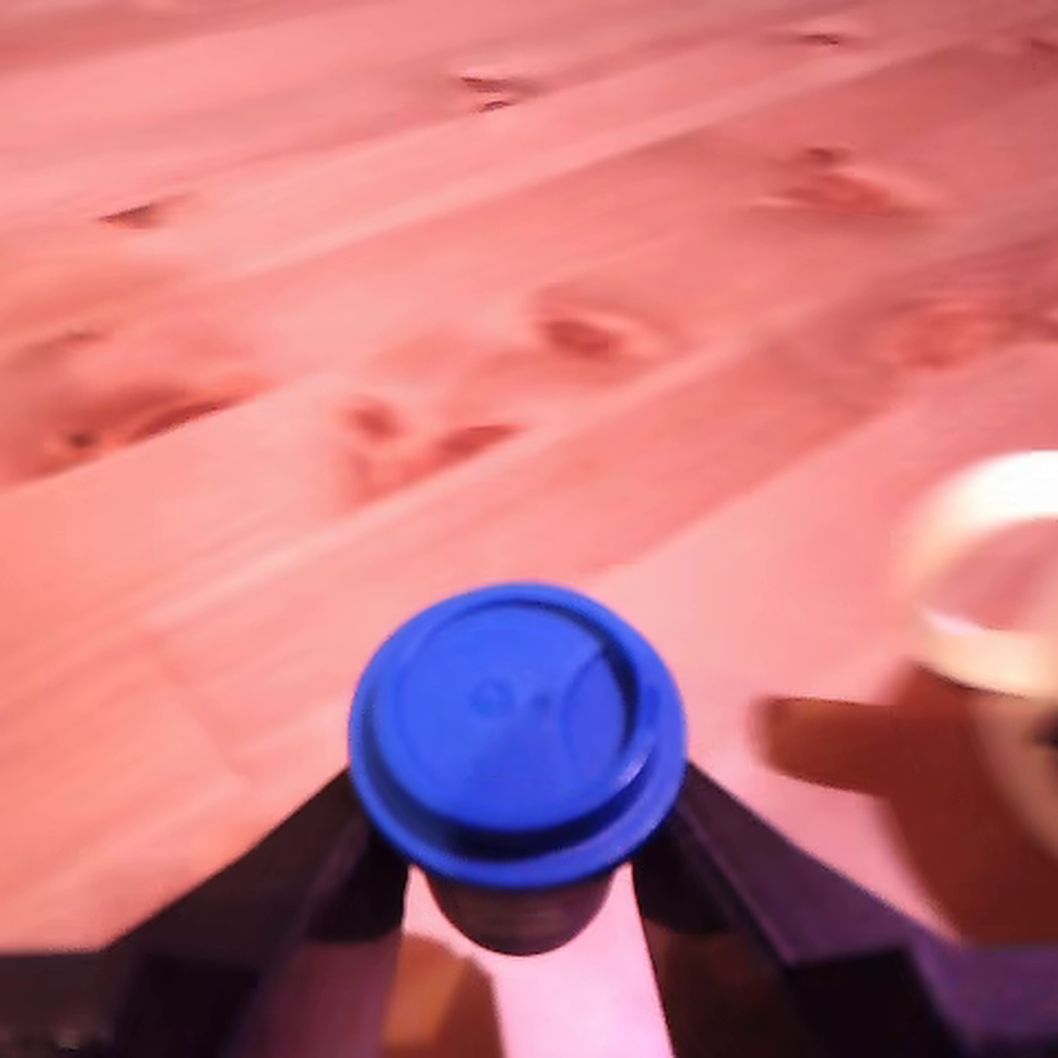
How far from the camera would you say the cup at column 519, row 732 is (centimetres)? 10.2 centimetres
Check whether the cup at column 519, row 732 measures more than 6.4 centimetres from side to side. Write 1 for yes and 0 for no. 0
